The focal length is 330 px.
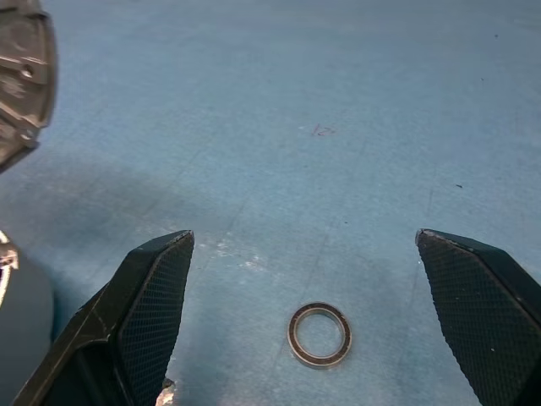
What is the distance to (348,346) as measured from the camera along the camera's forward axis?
0.118 m

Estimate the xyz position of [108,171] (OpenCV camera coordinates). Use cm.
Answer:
(-8.5, -1.7, 17.9)

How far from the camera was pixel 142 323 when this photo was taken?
69mm

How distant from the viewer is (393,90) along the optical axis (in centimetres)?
23.1

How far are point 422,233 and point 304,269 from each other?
0.180 feet

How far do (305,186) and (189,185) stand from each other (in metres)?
0.059

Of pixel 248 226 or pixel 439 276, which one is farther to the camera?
pixel 248 226

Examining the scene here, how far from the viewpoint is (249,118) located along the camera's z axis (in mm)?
210

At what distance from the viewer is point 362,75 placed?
0.245 meters

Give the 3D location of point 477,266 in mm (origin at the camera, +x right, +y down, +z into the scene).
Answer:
(47, 14, 74)

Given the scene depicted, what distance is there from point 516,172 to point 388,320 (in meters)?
0.120

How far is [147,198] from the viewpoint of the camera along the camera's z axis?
167 mm

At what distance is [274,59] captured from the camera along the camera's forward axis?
0.862 ft

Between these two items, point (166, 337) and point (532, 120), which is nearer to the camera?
point (166, 337)

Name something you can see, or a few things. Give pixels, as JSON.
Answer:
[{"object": "small metal ring", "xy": [318, 334]}]

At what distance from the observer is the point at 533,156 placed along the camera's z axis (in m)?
0.186

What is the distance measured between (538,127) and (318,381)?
0.206m

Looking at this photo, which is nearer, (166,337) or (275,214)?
(166,337)
